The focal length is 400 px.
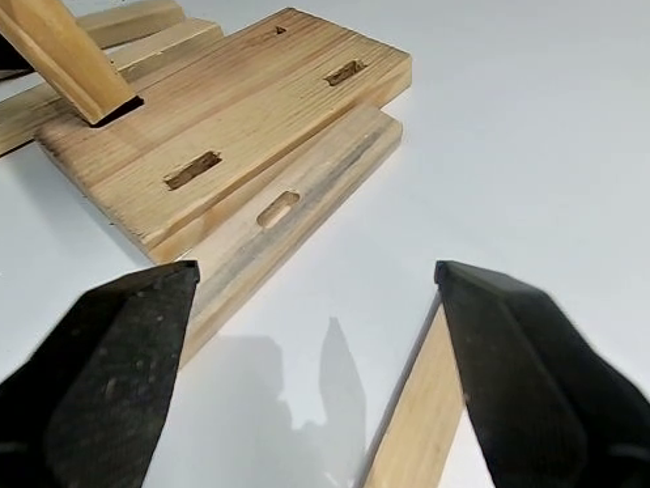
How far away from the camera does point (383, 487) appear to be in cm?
13.5

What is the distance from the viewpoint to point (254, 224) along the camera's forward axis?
0.20m

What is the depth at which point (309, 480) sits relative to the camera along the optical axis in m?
0.14

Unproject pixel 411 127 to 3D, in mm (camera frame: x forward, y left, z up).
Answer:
(253, -55, 74)

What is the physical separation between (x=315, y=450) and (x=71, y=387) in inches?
4.42

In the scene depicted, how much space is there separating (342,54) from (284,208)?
0.13 m

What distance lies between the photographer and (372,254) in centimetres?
19.8

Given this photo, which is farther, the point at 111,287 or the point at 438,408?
the point at 438,408

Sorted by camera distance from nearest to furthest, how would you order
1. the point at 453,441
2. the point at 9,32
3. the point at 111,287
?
the point at 111,287 → the point at 453,441 → the point at 9,32

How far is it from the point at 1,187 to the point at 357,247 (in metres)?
0.21

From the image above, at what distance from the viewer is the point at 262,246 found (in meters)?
0.19

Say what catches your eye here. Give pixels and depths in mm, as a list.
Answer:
- short crossbar [411,449]: 141 mm

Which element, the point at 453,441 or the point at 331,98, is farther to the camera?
the point at 331,98

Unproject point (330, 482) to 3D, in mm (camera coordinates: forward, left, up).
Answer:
(142, -2, -86)

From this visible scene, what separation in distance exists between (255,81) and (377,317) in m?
0.17

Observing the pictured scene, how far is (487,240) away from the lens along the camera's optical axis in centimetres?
20.1

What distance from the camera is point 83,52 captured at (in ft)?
0.71

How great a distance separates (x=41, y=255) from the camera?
207mm
